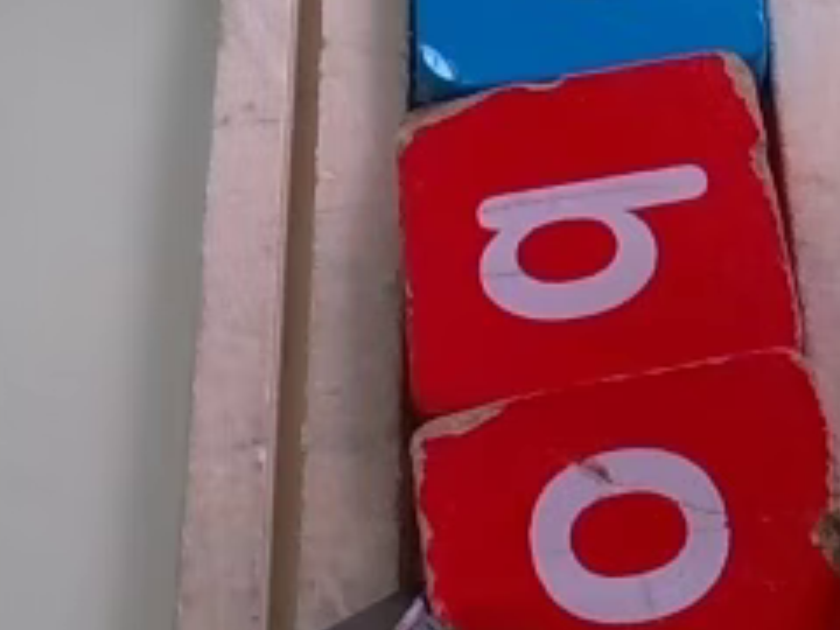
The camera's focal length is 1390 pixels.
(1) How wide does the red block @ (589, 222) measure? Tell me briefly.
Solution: The real width of the red block @ (589, 222) is roughly 0.029 m.
